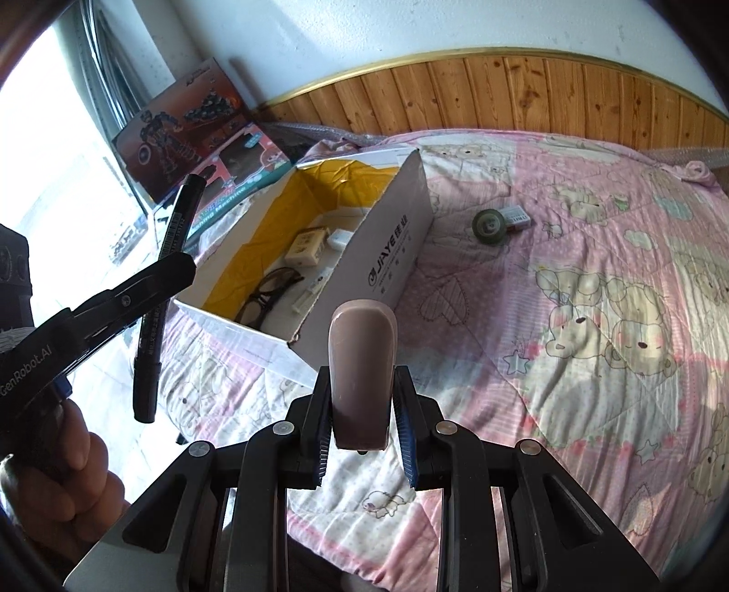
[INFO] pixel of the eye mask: No eye mask in view.
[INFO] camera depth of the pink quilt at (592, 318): 23 cm.
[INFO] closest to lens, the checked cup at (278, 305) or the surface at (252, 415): No checked cup visible.
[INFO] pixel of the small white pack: (515, 216)
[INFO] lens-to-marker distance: 11 cm.
